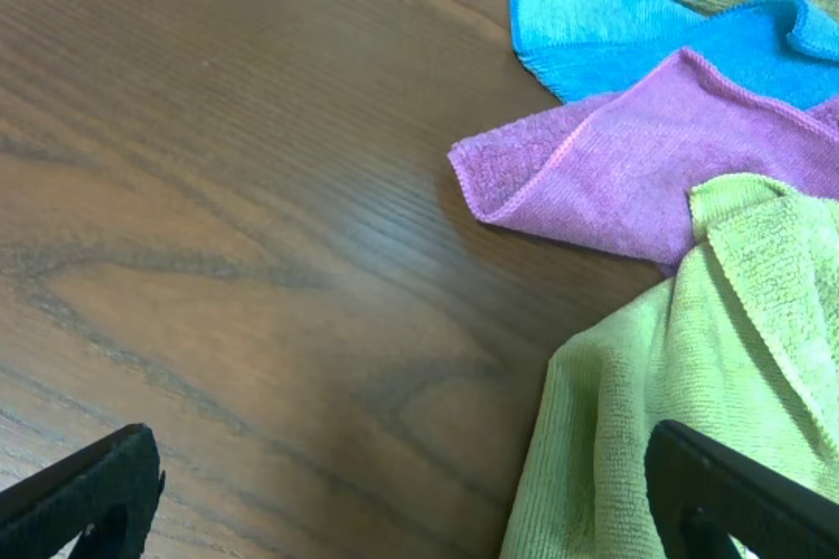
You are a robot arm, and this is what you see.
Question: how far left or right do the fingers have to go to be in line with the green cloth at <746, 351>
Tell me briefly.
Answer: My estimate is 13.6 cm right.

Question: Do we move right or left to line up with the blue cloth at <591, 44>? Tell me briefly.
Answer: Right, judging by the image.

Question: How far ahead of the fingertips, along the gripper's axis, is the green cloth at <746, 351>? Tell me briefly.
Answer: Estimated 9.4 cm.

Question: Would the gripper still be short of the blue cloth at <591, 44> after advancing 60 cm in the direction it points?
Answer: no

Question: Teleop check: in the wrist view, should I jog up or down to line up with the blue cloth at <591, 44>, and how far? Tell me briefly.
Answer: Nudge it 7.4 cm up.

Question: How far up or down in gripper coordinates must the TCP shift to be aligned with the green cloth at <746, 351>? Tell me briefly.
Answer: Move 3.6 cm down.

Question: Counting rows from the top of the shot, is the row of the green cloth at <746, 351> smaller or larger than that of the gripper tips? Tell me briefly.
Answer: The row number is smaller for the green cloth at <746, 351>.

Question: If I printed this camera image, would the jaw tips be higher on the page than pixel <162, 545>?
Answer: Yes.

